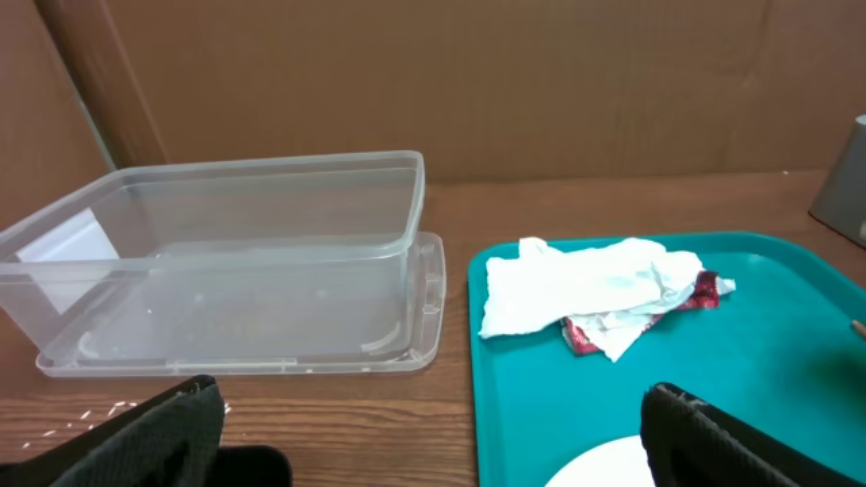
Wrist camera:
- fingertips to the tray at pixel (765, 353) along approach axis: 17 centimetres
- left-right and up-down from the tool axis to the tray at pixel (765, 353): 23 centimetres to the right, then 13 centimetres down
